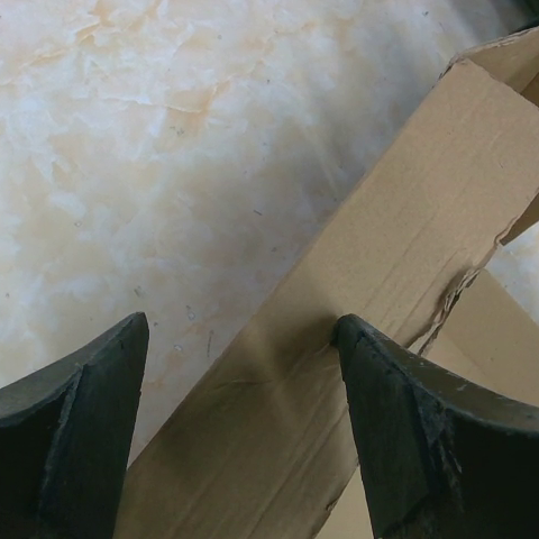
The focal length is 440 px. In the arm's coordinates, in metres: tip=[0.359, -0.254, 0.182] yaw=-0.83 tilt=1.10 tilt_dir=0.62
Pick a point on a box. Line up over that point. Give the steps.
Box: at (253, 459)
Going straight down, the gripper lands at: (247, 326)
Error right in the picture ≈ 0.003 m
Error up in the picture ≈ -0.044 m
Picture right, in the arm's axes = (cos(yaw), sin(yaw)) = (cos(-0.83), sin(-0.83)) = (0.675, -0.738)
Picture up, in the arm's axes = (-sin(yaw), cos(yaw)) = (0.738, 0.675)
Move = error right × picture right + error up × picture up = 0.003 × (0.675, -0.738) + (-0.044) × (0.738, 0.675) = (-0.030, -0.032) m
New position = tip + move = (0.359, -0.254) + (-0.030, -0.032) = (0.329, -0.286) m
Distance to move = √((-0.030)² + (-0.032)²) = 0.044 m
Lined up to begin with (within 0.02 m)? 0.044 ≥ 0.02, so no
